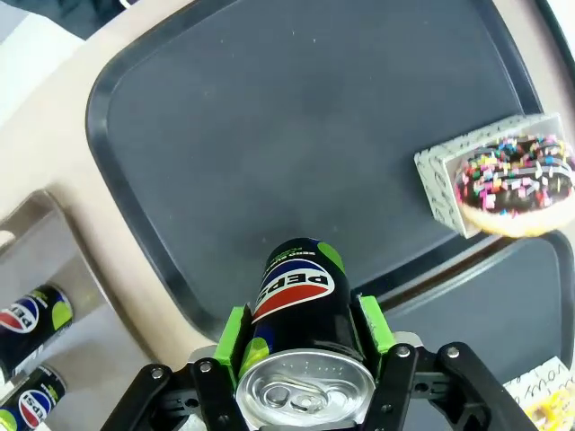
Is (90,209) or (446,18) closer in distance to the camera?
(446,18)

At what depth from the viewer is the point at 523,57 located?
0.654 feet

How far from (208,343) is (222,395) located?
205 millimetres

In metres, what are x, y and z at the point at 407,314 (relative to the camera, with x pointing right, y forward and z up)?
(0.097, 0.261, -0.071)

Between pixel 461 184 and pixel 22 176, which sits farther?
pixel 22 176

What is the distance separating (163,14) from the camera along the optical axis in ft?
0.655

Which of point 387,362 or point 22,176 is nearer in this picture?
point 387,362

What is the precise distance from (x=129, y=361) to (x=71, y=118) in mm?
238

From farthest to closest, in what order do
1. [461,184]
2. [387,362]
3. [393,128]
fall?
[393,128], [461,184], [387,362]

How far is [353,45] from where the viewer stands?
205mm

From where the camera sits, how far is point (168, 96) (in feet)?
0.712

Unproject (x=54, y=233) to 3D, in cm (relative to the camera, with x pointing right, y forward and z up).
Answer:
(-22.5, 24.8, -0.2)

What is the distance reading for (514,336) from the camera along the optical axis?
0.882 feet

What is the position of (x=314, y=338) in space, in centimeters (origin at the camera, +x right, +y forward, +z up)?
(0.7, 10.3, -3.5)

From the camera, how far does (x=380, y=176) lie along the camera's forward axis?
231mm

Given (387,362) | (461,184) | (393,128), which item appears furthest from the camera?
(393,128)

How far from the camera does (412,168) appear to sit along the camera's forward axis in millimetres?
228

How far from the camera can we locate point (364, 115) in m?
0.219

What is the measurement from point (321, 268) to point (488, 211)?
100mm

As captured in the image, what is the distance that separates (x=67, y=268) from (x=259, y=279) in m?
0.188

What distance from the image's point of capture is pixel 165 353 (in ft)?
0.915

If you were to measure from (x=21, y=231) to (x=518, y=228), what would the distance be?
16.20 inches

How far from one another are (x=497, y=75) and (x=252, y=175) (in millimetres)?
214
